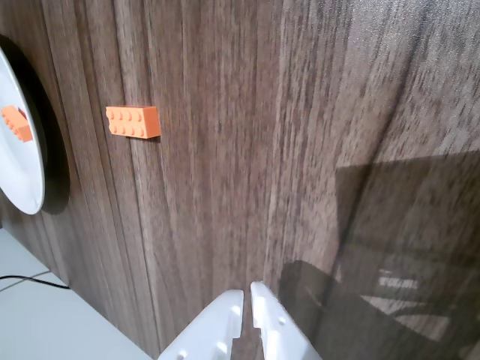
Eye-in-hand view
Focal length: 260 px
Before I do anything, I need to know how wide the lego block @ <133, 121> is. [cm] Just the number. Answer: 1.8
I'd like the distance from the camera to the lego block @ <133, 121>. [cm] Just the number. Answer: 15.2
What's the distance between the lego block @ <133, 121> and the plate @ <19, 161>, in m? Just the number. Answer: 0.252
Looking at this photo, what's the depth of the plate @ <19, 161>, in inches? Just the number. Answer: 12.4
